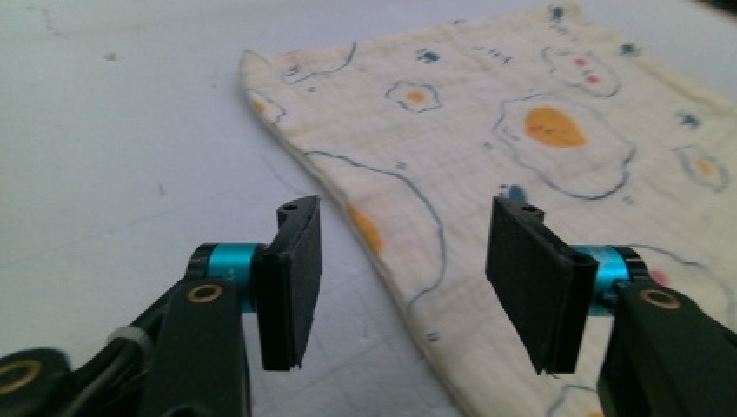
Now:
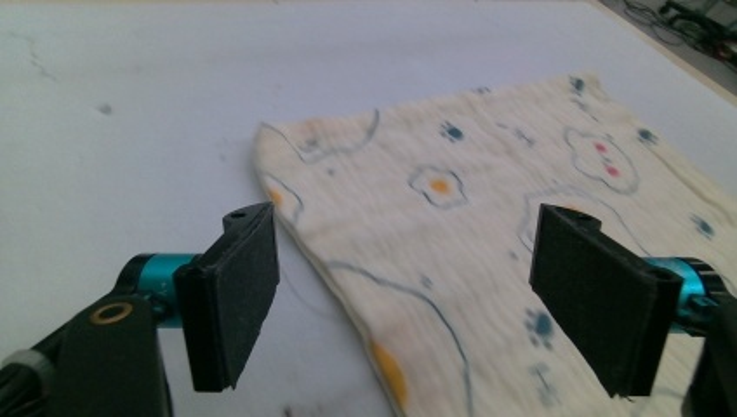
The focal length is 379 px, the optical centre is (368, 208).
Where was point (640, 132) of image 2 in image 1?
[623, 47]
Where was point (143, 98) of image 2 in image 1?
[143, 44]
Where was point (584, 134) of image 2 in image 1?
[563, 52]
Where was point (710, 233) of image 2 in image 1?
[693, 124]
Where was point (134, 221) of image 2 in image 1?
[138, 129]
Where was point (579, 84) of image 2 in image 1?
[559, 12]
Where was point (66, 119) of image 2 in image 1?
[78, 62]
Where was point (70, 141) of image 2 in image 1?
[82, 77]
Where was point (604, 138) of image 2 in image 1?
[583, 54]
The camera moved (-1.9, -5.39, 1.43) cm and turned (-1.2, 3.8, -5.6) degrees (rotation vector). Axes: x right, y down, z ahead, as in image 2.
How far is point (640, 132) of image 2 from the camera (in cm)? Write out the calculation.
Match in image 1: (623, 47)
Lens distortion: small
Corrected for the turn = (623, 47) rotated by (1.2, -3.8, 5.6) degrees = (604, 68)
Disparity in y = 68 - 132 = -64 px
Pixels from centre = 68 - 208 = -140 px
Depth = (focal length · move down - pixels from centre · move ahead) / disparity = (379 · (-5.39) - (-140) · 1.43) / (-64) = (-2042.81 - (-200.2)) / (-64) = -1842.61 / (-64) = 28.8 cm
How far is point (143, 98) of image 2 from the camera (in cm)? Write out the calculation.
Match in image 1: (143, 44)
Lens distortion: small
Corrected for the turn = (143, 44) rotated by (1.2, -3.8, 5.6) degrees = (124, 4)
Disparity in y = 4 - 98 = -94 px
Pixels from centre = 4 - 208 = -204 px
Depth = (focal length · move down - pixels from centre · move ahead) / disparity = (379 · (-5.39) - (-204) · 1.43) / (-94) = (-2042.81 - (-291.72)) / (-94) = -1751.09 / (-94) = 18.6 cm
